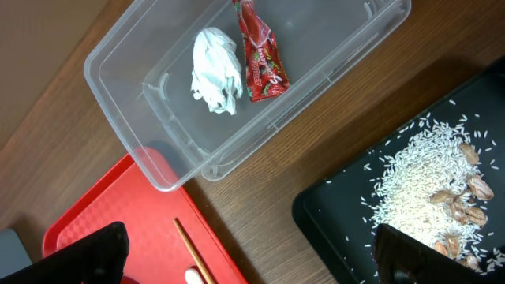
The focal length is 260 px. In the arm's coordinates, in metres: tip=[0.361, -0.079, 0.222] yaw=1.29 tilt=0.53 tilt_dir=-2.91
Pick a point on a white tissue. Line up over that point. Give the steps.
White tissue: pixel (216, 71)
Going straight down, the gripper lands at: (302, 174)
Gap right in the image ≈ -0.101 m
Gap up in the image ≈ 0.127 m
Image right, in the arm's axes = (cos(yaw), sin(yaw)) = (cos(1.29), sin(1.29)) = (0.277, 0.961)
Image up, in the arm's axes = (-sin(yaw), cos(yaw)) = (-0.961, 0.277)
Move = gap right × image right + gap up × image up = -0.101 × (0.277, 0.961) + 0.127 × (-0.961, 0.277) = (-0.150, -0.062) m
Goal = tip + move = (0.361, -0.079) + (-0.150, -0.062) = (0.211, -0.141) m
Length of the move = √((-0.150)² + (-0.062)²) = 0.162 m
Lined up already (within 0.02 m)? 0.162 ≥ 0.02, so no
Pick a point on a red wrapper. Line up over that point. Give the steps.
Red wrapper: pixel (267, 79)
Going straight down, the gripper lands at: (302, 174)
Gap right in the image ≈ -0.039 m
Gap up in the image ≈ 0.115 m
Image right, in the arm's axes = (cos(yaw), sin(yaw)) = (cos(1.29), sin(1.29)) = (0.277, 0.961)
Image up, in the arm's axes = (-sin(yaw), cos(yaw)) = (-0.961, 0.277)
Move = gap right × image right + gap up × image up = -0.039 × (0.277, 0.961) + 0.115 × (-0.961, 0.277) = (-0.121, -0.006) m
Goal = tip + move = (0.361, -0.079) + (-0.121, -0.006) = (0.240, -0.085) m
Length of the move = √((-0.121)² + (-0.006)²) = 0.121 m
Lined up already (within 0.02 m)? 0.121 ≥ 0.02, so no
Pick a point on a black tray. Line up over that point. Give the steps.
Black tray: pixel (328, 210)
Going straight down, the gripper lands at: (302, 174)
Gap right in the image ≈ 0.031 m
Gap up in the image ≈ -0.041 m
Image right, in the arm's axes = (cos(yaw), sin(yaw)) = (cos(1.29), sin(1.29)) = (0.277, 0.961)
Image up, in the arm's axes = (-sin(yaw), cos(yaw)) = (-0.961, 0.277)
Move = gap right × image right + gap up × image up = 0.031 × (0.277, 0.961) + (-0.041) × (-0.961, 0.277) = (0.048, 0.018) m
Goal = tip + move = (0.361, -0.079) + (0.048, 0.018) = (0.409, -0.061) m
Length of the move = √(0.048² + 0.018²) = 0.051 m
Lined up already (within 0.02 m)? 0.051 ≥ 0.02, so no
